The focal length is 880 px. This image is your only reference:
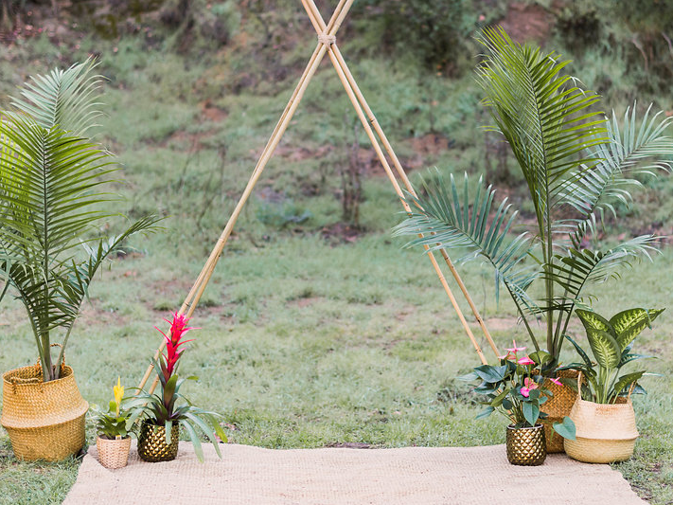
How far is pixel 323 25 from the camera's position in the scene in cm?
471

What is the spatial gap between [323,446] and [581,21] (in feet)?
26.6

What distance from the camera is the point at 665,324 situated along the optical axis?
6.65m

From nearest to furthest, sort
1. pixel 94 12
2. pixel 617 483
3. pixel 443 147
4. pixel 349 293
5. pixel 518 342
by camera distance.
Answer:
pixel 617 483, pixel 518 342, pixel 349 293, pixel 443 147, pixel 94 12

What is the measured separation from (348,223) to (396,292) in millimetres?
1731

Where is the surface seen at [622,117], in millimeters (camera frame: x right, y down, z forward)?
(3413, -1605, 10544)

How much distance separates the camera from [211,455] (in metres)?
4.40

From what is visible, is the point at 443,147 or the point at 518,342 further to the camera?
the point at 443,147

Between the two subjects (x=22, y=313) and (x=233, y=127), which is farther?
(x=233, y=127)

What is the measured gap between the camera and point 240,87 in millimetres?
11188

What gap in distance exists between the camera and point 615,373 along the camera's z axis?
4.30 m

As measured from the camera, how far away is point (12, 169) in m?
4.08

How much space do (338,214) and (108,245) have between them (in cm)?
491

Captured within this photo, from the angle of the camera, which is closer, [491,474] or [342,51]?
[491,474]

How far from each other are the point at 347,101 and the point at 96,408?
7.07m

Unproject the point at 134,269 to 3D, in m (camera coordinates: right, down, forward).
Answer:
(-1.82, 0.15, 7.96)

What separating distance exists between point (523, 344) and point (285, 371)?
1724mm

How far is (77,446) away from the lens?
436cm

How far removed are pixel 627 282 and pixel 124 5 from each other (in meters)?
8.01

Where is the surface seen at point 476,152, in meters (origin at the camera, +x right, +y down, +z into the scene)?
(1.61, -1.15, 10.14)

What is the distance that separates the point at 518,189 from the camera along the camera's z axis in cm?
963

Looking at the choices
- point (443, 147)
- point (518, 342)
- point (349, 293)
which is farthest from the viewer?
point (443, 147)

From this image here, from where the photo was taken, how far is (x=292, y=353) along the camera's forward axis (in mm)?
6188
